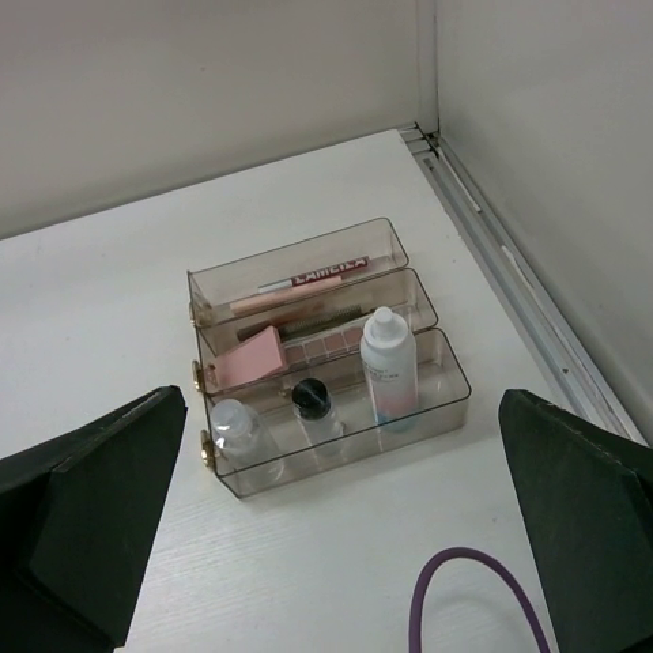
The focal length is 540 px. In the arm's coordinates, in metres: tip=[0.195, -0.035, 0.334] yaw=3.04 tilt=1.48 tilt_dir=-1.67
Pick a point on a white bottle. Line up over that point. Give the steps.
White bottle: pixel (387, 340)
Spot straight below the gripper: (394, 597)
Error right in the image ≈ 0.011 m
Error up in the image ≈ 0.151 m
Image right, in the arm's axes = (cos(yaw), sin(yaw)) = (cos(3.04), sin(3.04)) = (-0.995, 0.101)
Image up, in the arm's axes = (-sin(yaw), cos(yaw)) = (-0.101, -0.995)
Move = error right · image right + error up · image up = 0.011 · (-0.995, 0.101) + 0.151 · (-0.101, -0.995) = (-0.026, -0.149) m
New position = tip + move = (0.195, -0.035) + (-0.026, -0.149) = (0.169, -0.184) m
Distance to move = √((-0.026)² + (-0.149)²) = 0.151 m
Lined up before moving (within 0.02 m)? 0.151 ≥ 0.02, so no
